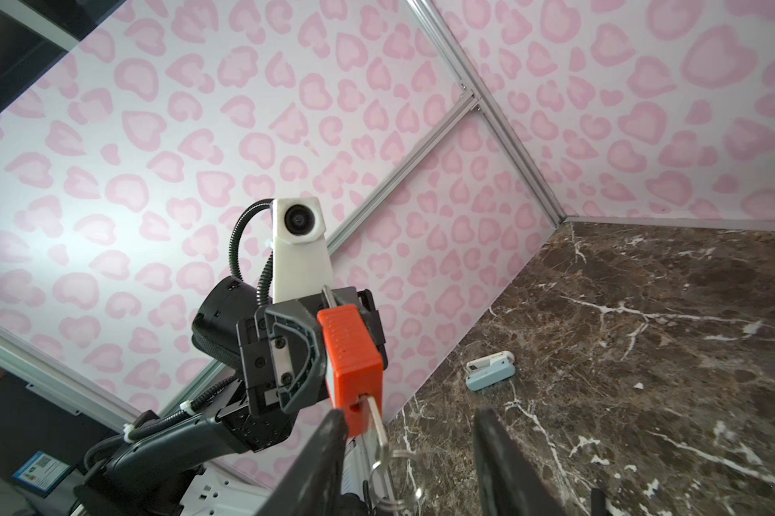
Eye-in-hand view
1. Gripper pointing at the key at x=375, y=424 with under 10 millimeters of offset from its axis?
No.
